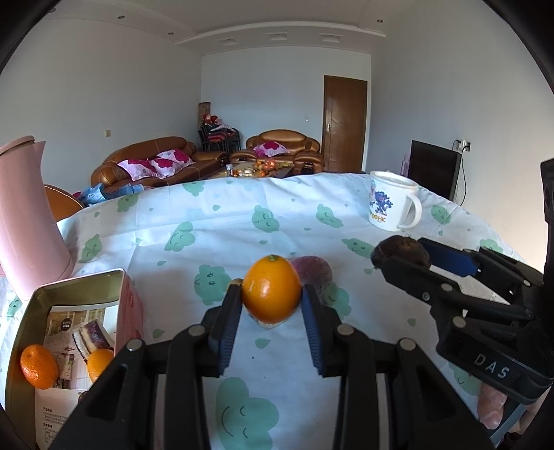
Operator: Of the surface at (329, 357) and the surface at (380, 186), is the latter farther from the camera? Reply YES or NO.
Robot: YES
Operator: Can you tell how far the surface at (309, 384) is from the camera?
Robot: about 13.2 centimetres
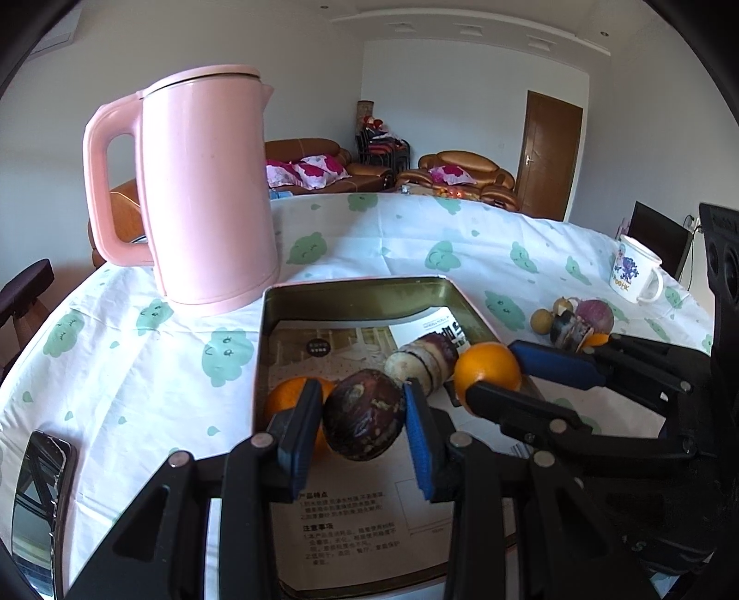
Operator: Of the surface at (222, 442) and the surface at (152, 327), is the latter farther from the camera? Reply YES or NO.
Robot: YES
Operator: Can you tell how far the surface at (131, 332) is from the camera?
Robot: about 21.1 centimetres
